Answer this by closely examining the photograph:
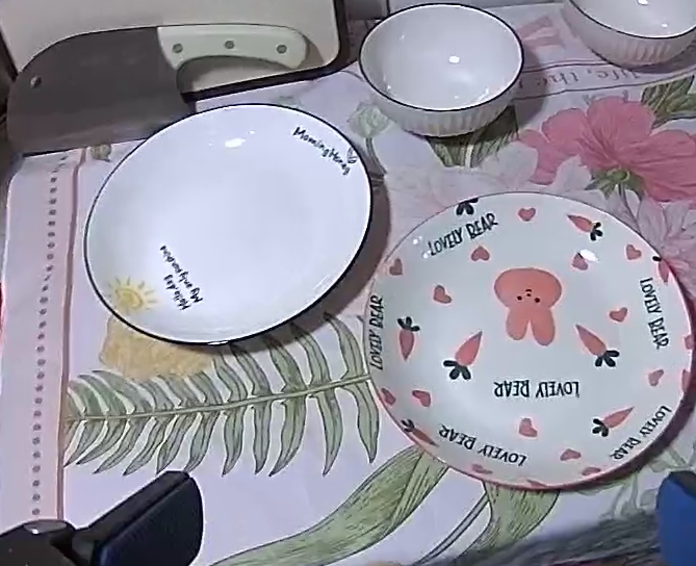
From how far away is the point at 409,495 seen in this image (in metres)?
0.43

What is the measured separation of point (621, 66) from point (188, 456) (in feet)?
1.48

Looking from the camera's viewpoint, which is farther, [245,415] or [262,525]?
[245,415]

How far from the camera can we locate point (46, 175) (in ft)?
1.91

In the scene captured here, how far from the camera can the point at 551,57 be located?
610mm

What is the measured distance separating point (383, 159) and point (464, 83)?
0.305ft

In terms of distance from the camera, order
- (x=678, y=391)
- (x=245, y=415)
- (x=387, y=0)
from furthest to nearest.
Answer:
(x=387, y=0) → (x=245, y=415) → (x=678, y=391)

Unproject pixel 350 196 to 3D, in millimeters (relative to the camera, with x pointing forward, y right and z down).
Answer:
(530, 1, -59)

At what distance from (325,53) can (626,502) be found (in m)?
0.41

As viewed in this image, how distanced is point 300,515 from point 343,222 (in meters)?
0.20

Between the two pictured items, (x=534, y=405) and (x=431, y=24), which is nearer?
(x=534, y=405)

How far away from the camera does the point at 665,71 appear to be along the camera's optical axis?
59.3 cm

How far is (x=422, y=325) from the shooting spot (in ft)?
1.58

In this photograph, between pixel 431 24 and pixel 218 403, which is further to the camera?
pixel 431 24

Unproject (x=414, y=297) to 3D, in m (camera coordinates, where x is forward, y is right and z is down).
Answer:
(0.488, 0.042, 0.009)

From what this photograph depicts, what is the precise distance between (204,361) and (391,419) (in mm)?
128

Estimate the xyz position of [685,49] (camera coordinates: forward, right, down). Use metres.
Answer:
(0.559, 0.265, -0.189)

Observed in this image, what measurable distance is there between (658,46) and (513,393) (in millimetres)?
298

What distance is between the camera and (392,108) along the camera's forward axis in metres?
0.53

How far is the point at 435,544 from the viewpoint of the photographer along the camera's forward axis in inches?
16.45

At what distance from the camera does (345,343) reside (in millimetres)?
491

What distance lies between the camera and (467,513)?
425 mm

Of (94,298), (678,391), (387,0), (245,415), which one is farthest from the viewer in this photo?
(387,0)
